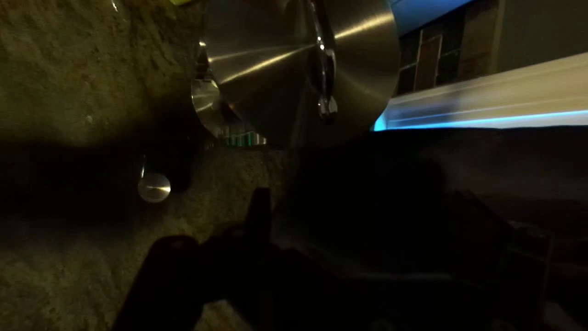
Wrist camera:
The single container at (154,187) sits deeper in the scene than the pot lid at (275,77), by 20 centimetres.
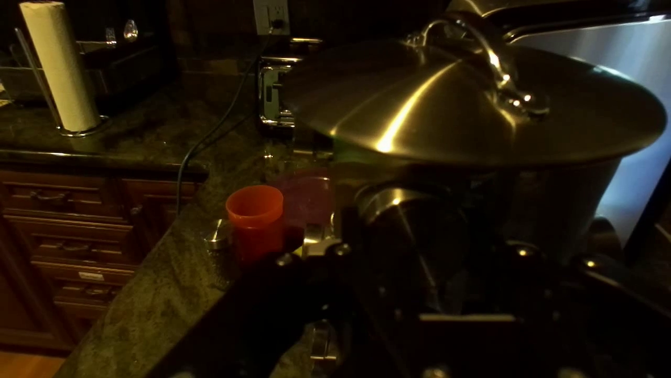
The orange cup at (257,221) sits deeper in the scene than point (600,53), by 19 centimetres.
